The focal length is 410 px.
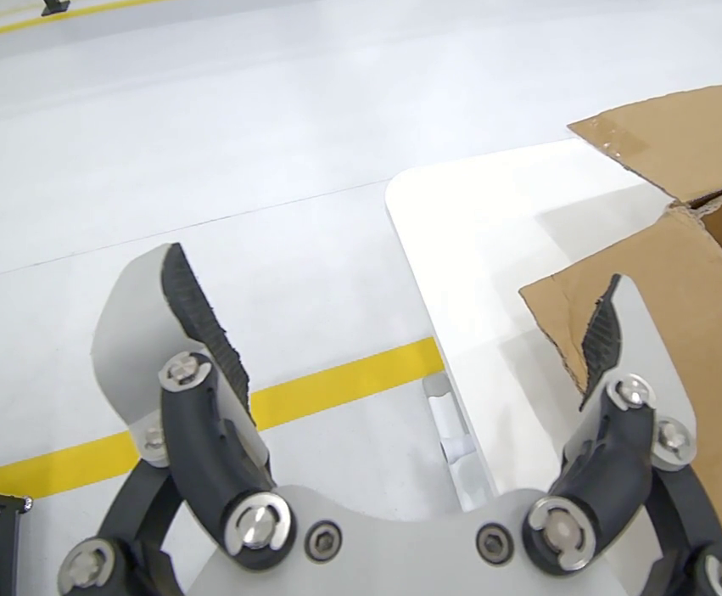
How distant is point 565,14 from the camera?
191.8 cm

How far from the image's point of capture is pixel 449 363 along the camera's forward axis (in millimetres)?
357

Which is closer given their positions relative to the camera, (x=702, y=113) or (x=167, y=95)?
(x=702, y=113)

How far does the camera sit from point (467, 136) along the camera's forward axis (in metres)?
1.475

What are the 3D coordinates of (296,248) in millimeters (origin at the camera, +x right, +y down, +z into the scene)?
(-195, -152, 1261)

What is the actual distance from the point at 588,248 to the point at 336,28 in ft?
6.512

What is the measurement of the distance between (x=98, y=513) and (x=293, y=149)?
3.877 feet

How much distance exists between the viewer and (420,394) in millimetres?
1019

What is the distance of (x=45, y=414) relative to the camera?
1.054 meters

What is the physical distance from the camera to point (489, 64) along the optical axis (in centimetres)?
170.5

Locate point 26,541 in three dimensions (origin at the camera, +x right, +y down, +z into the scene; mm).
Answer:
(-718, 521, 928)

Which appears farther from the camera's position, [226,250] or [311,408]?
[226,250]

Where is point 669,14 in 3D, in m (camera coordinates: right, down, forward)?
(1.745, -1.605, 1.923)

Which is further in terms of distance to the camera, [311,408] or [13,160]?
[13,160]

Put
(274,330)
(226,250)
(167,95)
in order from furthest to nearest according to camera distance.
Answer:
1. (167,95)
2. (226,250)
3. (274,330)

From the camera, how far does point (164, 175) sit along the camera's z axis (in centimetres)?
144.4

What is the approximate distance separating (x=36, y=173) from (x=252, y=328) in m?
1.069

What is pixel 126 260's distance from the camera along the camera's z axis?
1269 mm

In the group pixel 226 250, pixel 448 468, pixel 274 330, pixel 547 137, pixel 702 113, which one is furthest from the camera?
pixel 547 137

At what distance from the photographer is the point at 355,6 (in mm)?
2000

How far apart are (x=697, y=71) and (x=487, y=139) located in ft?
4.104

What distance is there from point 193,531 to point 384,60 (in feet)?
5.972

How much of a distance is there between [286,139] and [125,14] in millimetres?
1403
